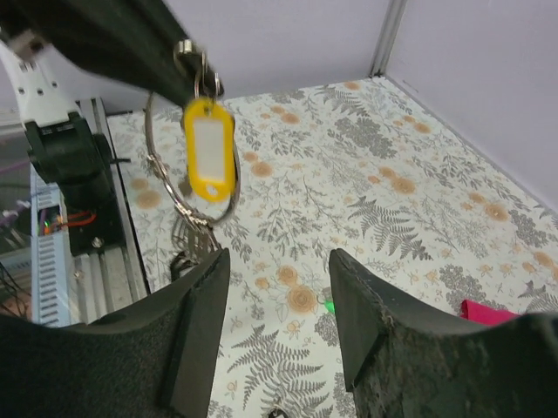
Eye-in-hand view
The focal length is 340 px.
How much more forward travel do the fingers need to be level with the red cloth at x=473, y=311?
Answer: 107 millimetres
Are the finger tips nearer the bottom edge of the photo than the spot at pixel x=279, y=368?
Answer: no
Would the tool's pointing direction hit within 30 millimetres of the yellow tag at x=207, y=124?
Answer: no
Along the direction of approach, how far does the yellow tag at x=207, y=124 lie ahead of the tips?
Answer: 43 millimetres
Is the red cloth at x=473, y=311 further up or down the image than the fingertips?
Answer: down
